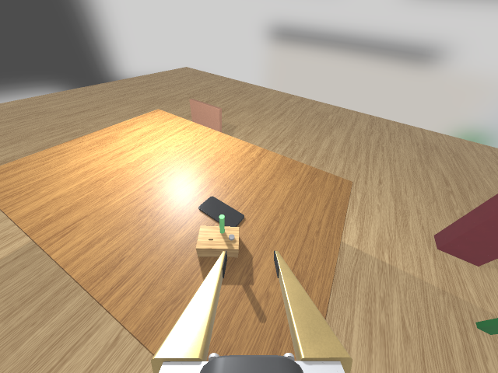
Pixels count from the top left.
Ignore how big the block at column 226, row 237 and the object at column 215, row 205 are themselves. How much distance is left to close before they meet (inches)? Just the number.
0.6
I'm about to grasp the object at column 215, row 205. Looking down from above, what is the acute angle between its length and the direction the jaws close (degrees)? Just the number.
34
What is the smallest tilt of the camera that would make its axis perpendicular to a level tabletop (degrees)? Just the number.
46
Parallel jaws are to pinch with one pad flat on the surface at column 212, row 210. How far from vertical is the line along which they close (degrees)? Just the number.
0
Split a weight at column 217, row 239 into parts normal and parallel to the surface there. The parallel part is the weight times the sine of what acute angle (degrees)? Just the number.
0
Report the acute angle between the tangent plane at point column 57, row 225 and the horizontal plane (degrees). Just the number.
0
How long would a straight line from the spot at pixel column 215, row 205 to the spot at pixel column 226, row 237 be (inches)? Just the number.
6.0
